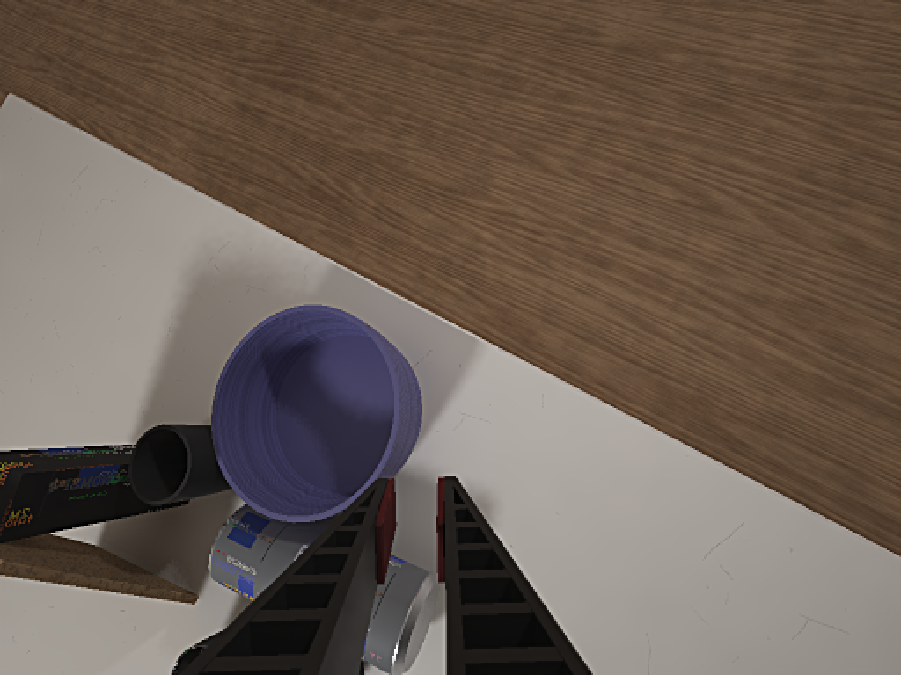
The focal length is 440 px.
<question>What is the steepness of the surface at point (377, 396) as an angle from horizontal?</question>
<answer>0 degrees</answer>
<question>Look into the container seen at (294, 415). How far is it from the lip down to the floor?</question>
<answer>5 cm</answer>
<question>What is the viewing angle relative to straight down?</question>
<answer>19 degrees</answer>
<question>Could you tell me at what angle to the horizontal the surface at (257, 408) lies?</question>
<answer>83 degrees</answer>
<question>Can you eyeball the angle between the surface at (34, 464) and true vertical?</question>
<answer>1 degree</answer>
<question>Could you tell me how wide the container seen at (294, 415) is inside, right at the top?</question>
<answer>12 cm</answer>
